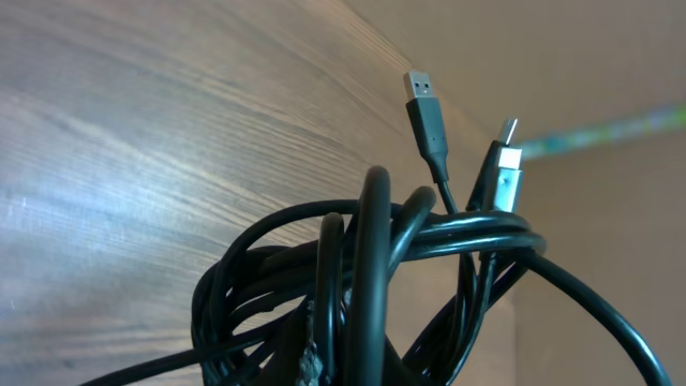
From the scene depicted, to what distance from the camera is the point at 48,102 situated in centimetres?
30.2

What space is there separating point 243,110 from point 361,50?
27.1 centimetres

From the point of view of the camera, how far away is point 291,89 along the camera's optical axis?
1.586ft

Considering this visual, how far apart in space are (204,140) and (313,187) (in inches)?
6.14

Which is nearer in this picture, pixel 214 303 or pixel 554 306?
pixel 214 303

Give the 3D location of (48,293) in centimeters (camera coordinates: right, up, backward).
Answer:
(-24.3, -8.2, -28.3)

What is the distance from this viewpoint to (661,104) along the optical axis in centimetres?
71.0

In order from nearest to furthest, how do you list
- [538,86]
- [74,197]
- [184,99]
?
[74,197] < [184,99] < [538,86]

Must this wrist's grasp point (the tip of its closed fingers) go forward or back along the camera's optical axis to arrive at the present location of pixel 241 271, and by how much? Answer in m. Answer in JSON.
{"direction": "forward", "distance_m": 0.027}

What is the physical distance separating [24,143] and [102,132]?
56mm

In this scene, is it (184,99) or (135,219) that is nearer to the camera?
(135,219)

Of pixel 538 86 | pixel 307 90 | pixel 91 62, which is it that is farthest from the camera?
pixel 538 86

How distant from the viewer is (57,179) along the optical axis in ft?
0.977

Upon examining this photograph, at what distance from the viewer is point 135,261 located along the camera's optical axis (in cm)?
32.7

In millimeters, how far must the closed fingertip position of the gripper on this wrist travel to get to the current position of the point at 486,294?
62

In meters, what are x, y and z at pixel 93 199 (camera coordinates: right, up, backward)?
(-0.227, -0.006, -0.313)

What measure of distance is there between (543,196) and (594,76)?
0.303 metres

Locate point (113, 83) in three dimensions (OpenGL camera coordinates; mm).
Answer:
(-226, 108, -338)

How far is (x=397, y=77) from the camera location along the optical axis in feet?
2.148

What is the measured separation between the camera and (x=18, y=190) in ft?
0.921

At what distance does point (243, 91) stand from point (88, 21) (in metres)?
0.163

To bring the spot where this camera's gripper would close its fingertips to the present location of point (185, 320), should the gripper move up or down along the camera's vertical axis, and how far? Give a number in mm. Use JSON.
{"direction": "down", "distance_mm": 94}

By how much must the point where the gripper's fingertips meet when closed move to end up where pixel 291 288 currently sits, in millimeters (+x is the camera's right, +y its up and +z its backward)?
(-16, 3, -16)

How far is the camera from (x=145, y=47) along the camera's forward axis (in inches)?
14.28

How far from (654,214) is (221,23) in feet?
2.799

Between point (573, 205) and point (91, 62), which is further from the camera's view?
point (573, 205)

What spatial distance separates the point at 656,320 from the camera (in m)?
0.637
